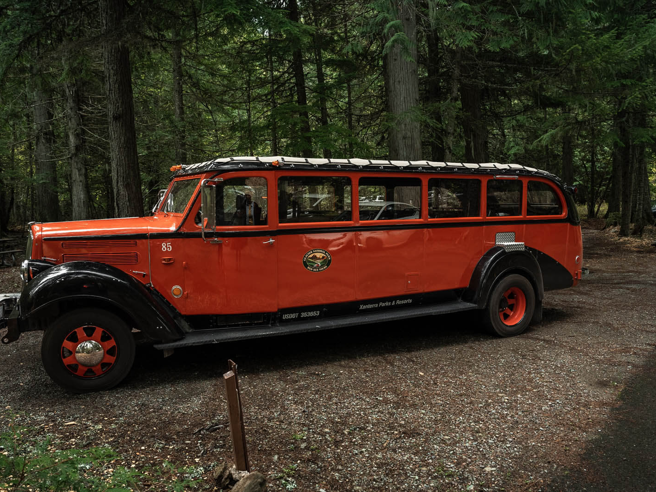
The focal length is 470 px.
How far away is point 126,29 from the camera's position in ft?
27.4

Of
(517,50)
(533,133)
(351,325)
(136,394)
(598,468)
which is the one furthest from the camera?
(533,133)

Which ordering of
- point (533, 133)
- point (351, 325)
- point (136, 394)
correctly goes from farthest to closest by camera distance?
point (533, 133) → point (351, 325) → point (136, 394)

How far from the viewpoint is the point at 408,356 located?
19.9 feet

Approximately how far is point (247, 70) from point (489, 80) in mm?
6806

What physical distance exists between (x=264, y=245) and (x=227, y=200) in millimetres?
675

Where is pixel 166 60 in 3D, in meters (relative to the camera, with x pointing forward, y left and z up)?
(14.69, 5.11, 5.87)

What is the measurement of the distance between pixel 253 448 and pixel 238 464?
25.8 inches

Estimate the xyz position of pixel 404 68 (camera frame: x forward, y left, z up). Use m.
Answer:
(10.03, -1.65, 3.81)

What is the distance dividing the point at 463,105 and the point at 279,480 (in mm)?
12886

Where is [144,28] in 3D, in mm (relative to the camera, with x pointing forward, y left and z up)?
(8890, 3520, 4162)

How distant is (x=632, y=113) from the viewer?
48.4 feet

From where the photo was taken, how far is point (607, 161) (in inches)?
1133

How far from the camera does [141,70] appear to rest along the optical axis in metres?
13.7

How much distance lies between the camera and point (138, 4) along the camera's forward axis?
8.58m

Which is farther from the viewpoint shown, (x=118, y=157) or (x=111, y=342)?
(x=118, y=157)

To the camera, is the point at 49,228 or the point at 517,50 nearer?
the point at 49,228

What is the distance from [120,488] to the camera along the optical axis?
248cm

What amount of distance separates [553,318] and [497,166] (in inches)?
113

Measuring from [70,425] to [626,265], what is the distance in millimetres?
13482

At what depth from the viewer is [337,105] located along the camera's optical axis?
14.3m

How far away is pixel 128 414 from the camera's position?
14.3 feet

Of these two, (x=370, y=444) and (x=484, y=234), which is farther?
(x=484, y=234)
